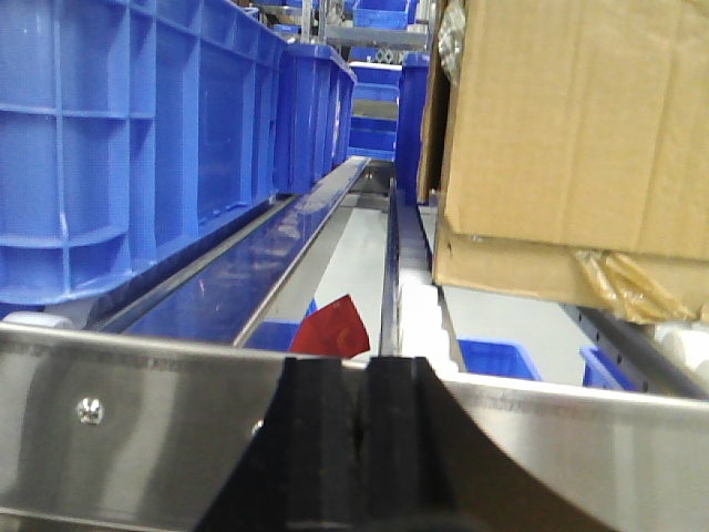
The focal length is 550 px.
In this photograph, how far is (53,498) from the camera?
181mm

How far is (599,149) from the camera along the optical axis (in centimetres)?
29.8

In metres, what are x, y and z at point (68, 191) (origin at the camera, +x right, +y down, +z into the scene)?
(-0.122, -0.025, 0.235)

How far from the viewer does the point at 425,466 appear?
0.265 ft

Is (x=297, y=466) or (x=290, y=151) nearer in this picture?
(x=297, y=466)

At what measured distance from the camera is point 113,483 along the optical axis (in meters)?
0.18

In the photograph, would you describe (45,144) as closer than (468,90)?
Yes

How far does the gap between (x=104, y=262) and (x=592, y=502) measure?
0.23m

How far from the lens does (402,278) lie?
0.35 meters

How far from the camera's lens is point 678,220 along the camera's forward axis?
0.30 metres

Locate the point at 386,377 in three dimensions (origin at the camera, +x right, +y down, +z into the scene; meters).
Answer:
(0.006, 0.024, 0.104)

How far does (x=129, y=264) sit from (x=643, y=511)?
0.24m

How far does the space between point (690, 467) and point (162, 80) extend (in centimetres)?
29.5

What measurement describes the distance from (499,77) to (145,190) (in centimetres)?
19.8

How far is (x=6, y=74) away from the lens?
214 mm

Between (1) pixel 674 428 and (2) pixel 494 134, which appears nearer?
(1) pixel 674 428

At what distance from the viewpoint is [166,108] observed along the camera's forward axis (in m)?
0.31
